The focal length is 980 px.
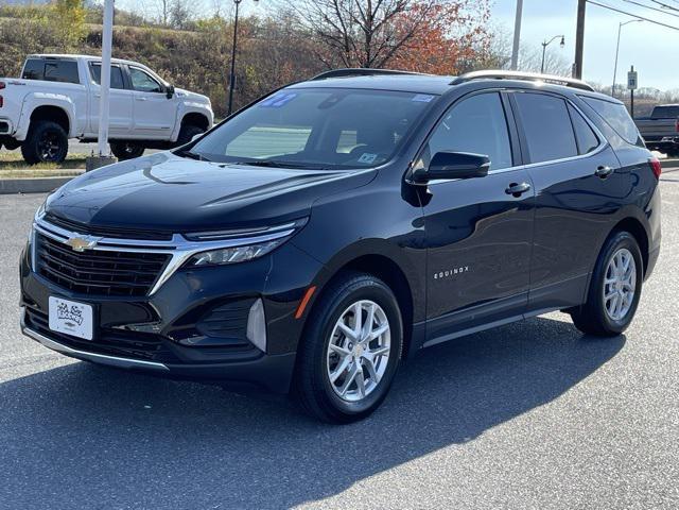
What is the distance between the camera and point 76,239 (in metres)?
4.43

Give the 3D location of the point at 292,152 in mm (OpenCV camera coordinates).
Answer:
(-263, -571, 5457)

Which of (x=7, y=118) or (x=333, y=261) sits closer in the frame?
(x=333, y=261)

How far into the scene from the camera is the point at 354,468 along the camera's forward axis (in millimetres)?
4258

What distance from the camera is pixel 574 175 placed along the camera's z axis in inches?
248

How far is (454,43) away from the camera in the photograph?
30.9 metres

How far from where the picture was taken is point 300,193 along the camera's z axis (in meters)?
4.55

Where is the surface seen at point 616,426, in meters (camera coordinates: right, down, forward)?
(1.42, 0.87, 5.00)

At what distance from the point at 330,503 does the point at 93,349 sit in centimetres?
132

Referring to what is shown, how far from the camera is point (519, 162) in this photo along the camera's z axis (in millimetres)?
5902

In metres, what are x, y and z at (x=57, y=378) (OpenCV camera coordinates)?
(-1.52, 0.67, 5.29)

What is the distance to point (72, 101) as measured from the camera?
713 inches

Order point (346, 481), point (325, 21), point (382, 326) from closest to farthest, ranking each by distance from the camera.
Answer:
point (346, 481), point (382, 326), point (325, 21)

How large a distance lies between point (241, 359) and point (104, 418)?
864mm

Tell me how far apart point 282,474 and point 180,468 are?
43 centimetres

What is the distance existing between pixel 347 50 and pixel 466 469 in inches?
1010

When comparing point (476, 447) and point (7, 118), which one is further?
point (7, 118)

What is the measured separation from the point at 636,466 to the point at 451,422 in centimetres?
94

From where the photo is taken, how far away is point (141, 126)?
19609 millimetres

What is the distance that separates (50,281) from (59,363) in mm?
1084

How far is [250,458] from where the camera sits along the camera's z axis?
430 cm

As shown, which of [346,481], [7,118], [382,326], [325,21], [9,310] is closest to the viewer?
[346,481]
